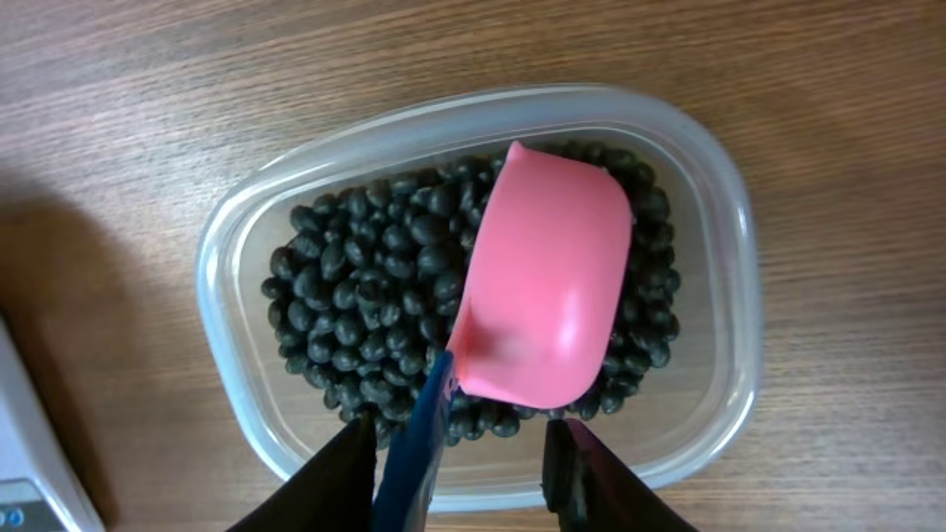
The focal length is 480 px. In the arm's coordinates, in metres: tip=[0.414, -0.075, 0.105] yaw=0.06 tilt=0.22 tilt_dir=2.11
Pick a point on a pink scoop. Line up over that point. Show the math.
Pink scoop: pixel (529, 334)
Where the gripper would land: (479, 376)
Error right in the picture ≈ 0.013 m
Error up in the picture ≈ 0.011 m
Picture right, in the arm's axes = (cos(yaw), sin(yaw)) = (cos(0.06), sin(0.06)) = (0.998, 0.060)
Picture up, in the arm's axes = (-sin(yaw), cos(yaw)) = (-0.060, 0.998)
Move = error right * picture right + error up * picture up = 0.013 * (0.998, 0.060) + 0.011 * (-0.060, 0.998) = (0.012, 0.012) m
Goal = tip + move = (0.414, -0.075) + (0.012, 0.012) = (0.426, -0.063) m
Distance to move = sqrt(0.012^2 + 0.012^2) = 0.017 m
Lined up before the move (within 0.02 m)? 0.017 < 0.02, so yes
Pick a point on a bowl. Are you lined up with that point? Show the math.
Bowl: pixel (685, 157)
Where the gripper would land: (479, 376)
Error right in the picture ≈ 0.050 m
Error up in the picture ≈ 0.055 m
Picture right, in the arm's axes = (cos(yaw), sin(yaw)) = (cos(0.06), sin(0.06)) = (0.998, 0.060)
Picture up, in the arm's axes = (-sin(yaw), cos(yaw)) = (-0.060, 0.998)
Move = error right * picture right + error up * picture up = 0.050 * (0.998, 0.060) + 0.055 * (-0.060, 0.998) = (0.047, 0.058) m
Goal = tip + move = (0.414, -0.075) + (0.047, 0.058) = (0.461, -0.017) m
Distance to move = sqrt(0.047^2 + 0.058^2) = 0.075 m
Lined up (within 0.02 m)? 0.075 >= 0.02, so no
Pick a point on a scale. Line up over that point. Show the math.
Scale: pixel (45, 501)
Where the gripper would land: (479, 376)
Error right in the picture ≈ -0.238 m
Error up in the picture ≈ -0.129 m
Picture right, in the arm's axes = (cos(yaw), sin(yaw)) = (cos(0.06), sin(0.06)) = (0.998, 0.060)
Picture up, in the arm's axes = (-sin(yaw), cos(yaw)) = (-0.060, 0.998)
Move = error right * picture right + error up * picture up = -0.238 * (0.998, 0.060) + (-0.129) * (-0.060, 0.998) = (-0.230, -0.143) m
Goal = tip + move = (0.414, -0.075) + (-0.230, -0.143) = (0.184, -0.218) m
Distance to move = sqrt((-0.230)^2 + (-0.143)^2) = 0.271 m
Lined up before the move (within 0.02 m)? 0.271 >= 0.02, so no
